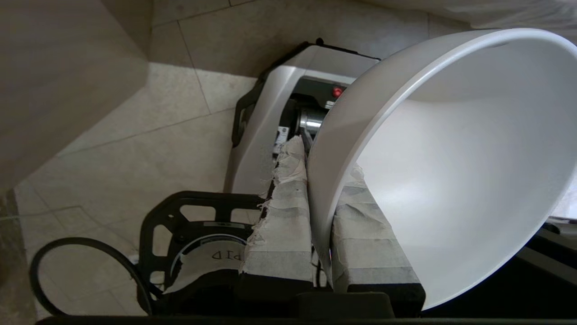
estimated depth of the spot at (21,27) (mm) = 349
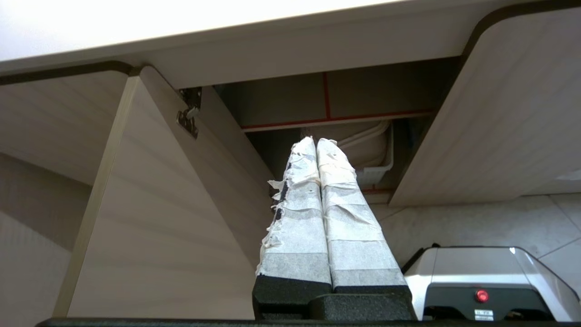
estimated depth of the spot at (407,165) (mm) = 732
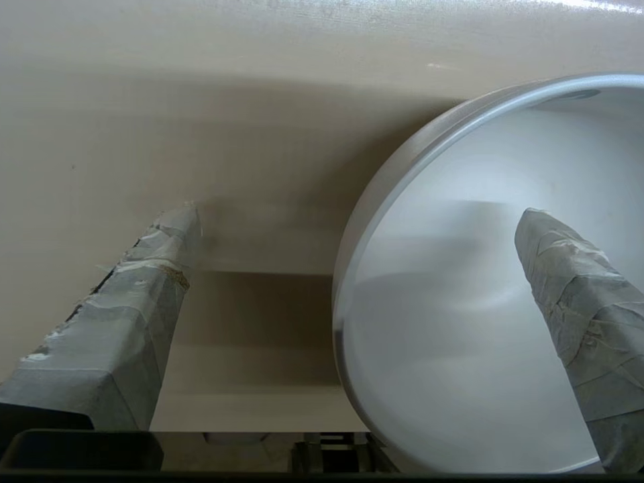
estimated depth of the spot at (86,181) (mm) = 155
